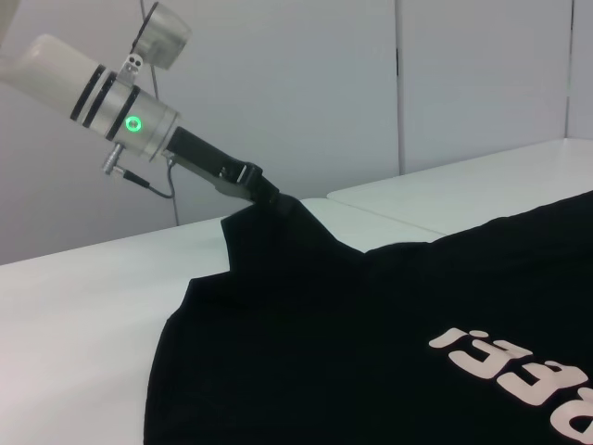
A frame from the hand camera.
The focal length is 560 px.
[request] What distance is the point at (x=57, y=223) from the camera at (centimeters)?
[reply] 81.8 centimeters
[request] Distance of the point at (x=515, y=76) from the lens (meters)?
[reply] 1.071 meters
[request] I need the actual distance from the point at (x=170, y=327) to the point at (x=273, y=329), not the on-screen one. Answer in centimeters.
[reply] 9.5 centimeters
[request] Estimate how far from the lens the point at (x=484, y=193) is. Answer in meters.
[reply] 0.837 meters
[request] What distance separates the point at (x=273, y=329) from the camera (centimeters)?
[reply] 46.5 centimeters
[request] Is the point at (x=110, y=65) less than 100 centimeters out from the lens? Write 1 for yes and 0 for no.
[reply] 1
